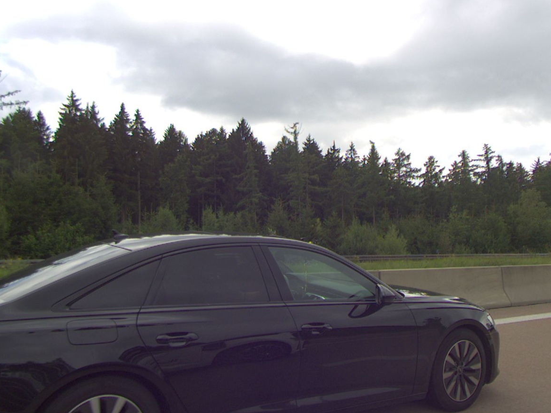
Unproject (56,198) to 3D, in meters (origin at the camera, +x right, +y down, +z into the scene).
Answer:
(-18.52, -0.58, 39.26)

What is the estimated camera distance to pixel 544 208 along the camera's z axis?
70719mm

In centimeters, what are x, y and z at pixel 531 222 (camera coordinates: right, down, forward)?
(3767, 234, 6860)

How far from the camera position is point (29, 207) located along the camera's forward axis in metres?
36.9

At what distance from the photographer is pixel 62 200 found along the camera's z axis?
127 feet

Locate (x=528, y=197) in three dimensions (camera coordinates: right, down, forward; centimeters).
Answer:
(3855, -110, 7135)

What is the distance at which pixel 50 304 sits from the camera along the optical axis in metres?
3.15

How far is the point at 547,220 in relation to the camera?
68749 mm

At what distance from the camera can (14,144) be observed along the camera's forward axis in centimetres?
7926

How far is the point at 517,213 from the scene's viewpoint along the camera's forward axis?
2859 inches

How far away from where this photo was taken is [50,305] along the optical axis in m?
2.97

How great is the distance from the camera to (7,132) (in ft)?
263
